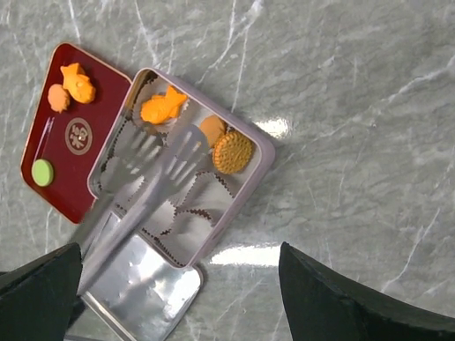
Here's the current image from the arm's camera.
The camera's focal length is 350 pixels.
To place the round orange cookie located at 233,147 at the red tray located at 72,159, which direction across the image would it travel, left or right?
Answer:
Left
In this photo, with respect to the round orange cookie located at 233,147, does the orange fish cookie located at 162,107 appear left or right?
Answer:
Left
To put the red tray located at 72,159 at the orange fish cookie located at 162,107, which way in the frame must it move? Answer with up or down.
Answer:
Up
